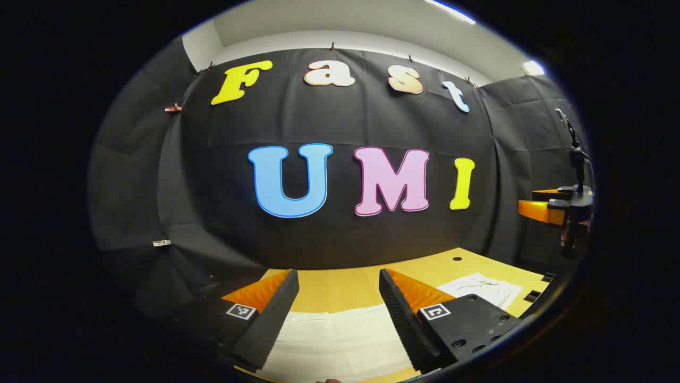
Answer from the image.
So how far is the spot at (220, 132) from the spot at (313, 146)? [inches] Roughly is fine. Around 15 inches, point to point.
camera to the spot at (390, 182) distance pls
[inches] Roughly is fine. Looks like 24 inches.
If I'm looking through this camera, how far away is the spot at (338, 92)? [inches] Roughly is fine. The spot at (338, 92) sits about 21 inches away.
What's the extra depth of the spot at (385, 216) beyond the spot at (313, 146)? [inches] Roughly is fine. The spot at (385, 216) is farther by 4 inches.
